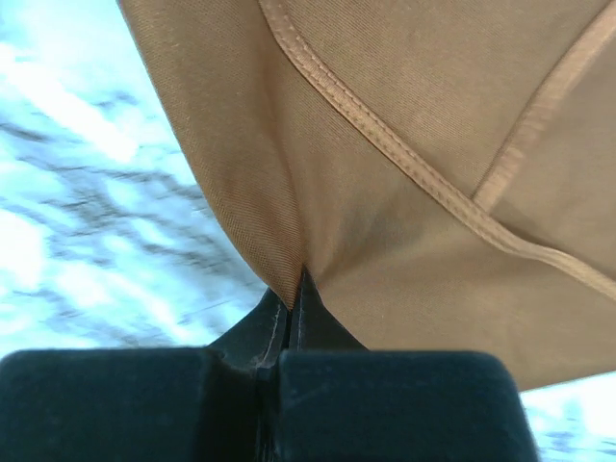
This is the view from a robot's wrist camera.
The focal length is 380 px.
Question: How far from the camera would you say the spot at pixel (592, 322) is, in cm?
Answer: Approximately 18.3 centimetres.

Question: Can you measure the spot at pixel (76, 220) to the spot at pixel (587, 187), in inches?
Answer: The distance is about 7.9 inches.

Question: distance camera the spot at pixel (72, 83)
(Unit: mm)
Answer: I'd estimate 118 millimetres.

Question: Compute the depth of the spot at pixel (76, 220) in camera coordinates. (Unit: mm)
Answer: It's 135 millimetres away.

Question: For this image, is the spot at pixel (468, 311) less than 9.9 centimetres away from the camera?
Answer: No.

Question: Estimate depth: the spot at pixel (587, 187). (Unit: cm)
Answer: About 15.4 centimetres.

